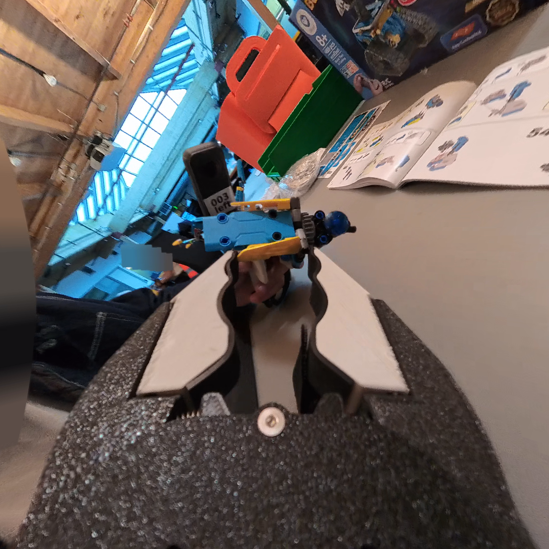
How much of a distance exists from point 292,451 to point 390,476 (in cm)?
1.9

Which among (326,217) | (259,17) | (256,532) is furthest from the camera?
(259,17)

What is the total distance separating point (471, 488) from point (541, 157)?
0.698 feet

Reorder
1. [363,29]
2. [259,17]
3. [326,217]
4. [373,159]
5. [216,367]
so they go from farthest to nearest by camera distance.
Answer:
[259,17] → [363,29] → [373,159] → [326,217] → [216,367]

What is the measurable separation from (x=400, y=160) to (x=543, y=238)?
0.170 metres

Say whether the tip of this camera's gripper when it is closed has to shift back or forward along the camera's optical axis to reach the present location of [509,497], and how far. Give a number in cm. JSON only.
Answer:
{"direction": "back", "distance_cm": 10.8}

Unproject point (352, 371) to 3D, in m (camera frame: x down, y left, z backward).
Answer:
(0.028, -0.022, -0.066)

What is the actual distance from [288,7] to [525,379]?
3222mm

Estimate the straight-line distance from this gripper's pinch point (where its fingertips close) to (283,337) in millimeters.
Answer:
158

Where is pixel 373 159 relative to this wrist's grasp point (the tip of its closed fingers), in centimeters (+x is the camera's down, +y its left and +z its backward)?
(-13.8, -13.3, -15.5)

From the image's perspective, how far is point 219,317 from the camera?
84mm

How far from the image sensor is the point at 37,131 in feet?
11.577

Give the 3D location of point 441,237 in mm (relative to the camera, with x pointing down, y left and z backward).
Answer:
(-30, -133, -183)

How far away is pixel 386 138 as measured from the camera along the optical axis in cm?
31.9

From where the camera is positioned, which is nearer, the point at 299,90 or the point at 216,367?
the point at 216,367

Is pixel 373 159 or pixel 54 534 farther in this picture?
pixel 373 159

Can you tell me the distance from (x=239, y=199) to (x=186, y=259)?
3.562 feet

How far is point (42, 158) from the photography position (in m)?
3.856

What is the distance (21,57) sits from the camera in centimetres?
273.6

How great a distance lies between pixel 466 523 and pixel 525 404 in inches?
4.10

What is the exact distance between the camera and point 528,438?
9.7 cm

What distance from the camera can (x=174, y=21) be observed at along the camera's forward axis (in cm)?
380.3

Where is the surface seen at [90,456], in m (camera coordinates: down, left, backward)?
(0.039, 0.040, -0.049)

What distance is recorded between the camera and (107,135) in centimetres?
418.8

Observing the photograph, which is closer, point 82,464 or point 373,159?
point 82,464

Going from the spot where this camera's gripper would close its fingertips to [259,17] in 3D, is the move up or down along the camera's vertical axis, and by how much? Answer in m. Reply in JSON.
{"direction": "up", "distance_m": 4.343}

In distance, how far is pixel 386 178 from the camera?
10.37 inches
